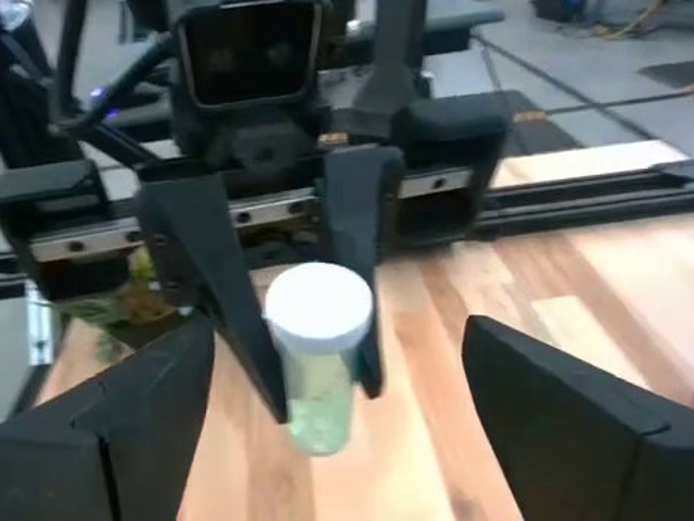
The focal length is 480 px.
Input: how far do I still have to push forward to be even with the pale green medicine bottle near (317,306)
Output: Roughly 1.1cm.
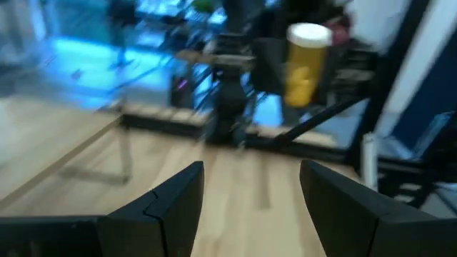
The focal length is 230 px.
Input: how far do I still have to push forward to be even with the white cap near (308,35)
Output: Roughly 8.2cm.
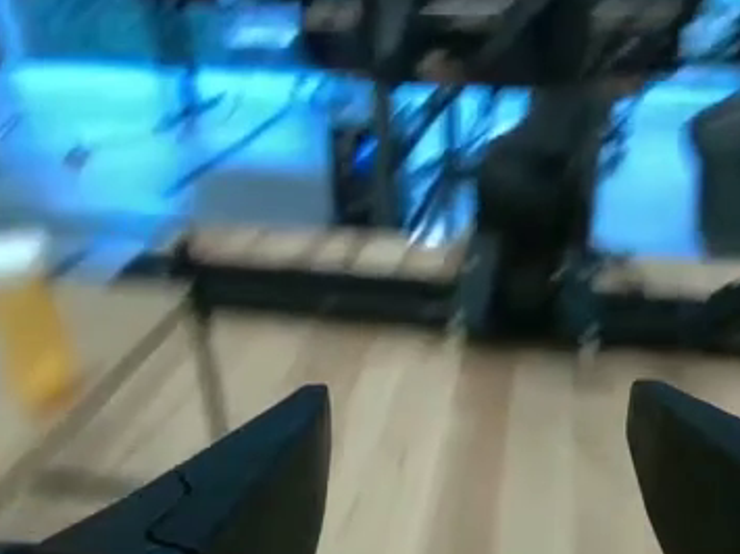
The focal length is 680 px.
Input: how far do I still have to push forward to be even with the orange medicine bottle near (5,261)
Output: Roughly 12.8cm.
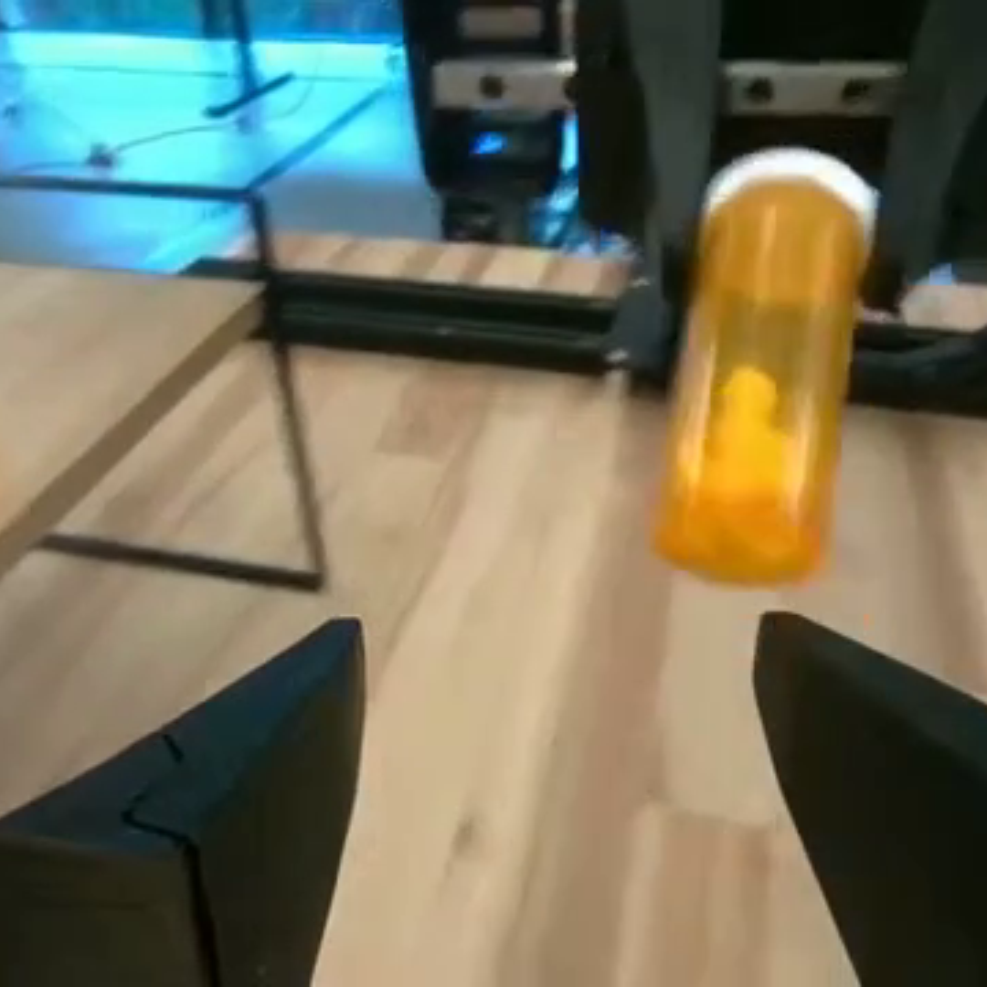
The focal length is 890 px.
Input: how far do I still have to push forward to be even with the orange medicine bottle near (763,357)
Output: Roughly 2.5cm.
